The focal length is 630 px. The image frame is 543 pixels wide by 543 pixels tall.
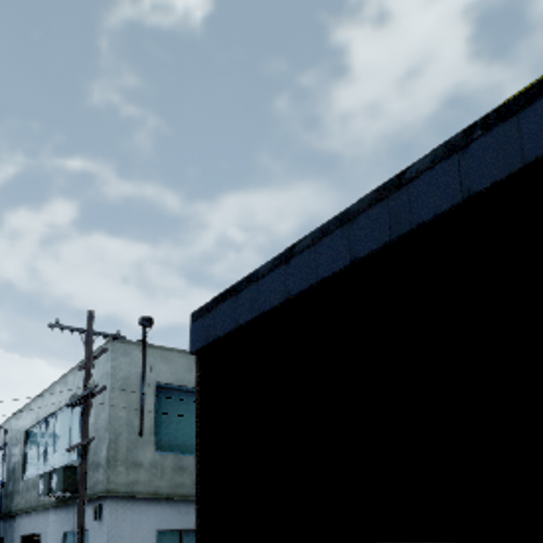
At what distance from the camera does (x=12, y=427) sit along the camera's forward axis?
2939cm

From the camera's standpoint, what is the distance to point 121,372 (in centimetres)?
1980

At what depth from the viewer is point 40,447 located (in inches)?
995

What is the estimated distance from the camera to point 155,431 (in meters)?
19.9

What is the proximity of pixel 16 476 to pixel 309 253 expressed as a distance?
2620 cm

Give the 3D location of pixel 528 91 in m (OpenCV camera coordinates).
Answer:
(2.15, -1.44, 6.34)

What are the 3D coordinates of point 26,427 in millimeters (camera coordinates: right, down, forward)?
(-11344, 7190, 27121)

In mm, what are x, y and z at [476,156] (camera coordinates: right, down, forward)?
(1341, -697, 4801)

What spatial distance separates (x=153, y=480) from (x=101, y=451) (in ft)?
6.23

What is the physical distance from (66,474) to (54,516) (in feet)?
13.0

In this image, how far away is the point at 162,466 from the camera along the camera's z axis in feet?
63.5

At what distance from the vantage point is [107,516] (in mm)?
17821

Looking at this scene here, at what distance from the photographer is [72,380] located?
2273cm

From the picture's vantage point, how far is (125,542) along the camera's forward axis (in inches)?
701

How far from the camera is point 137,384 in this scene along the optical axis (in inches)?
786
